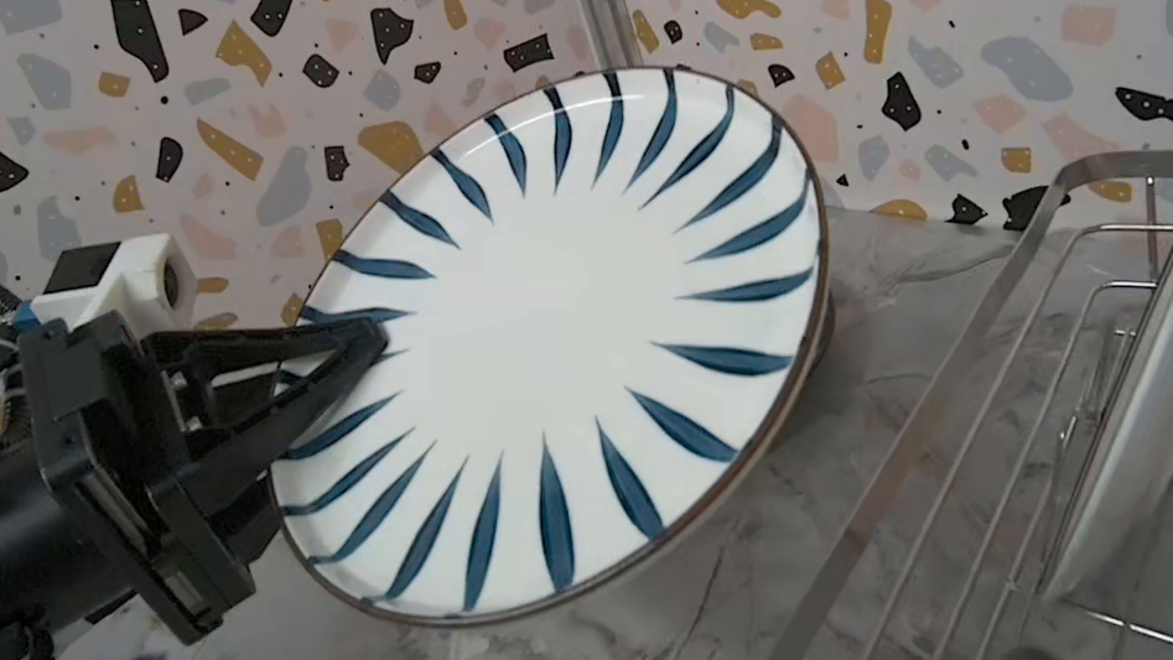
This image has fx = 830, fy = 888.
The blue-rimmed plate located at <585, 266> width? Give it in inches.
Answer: 7.7 inches
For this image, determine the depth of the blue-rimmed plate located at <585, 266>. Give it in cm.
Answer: 28.3 centimetres
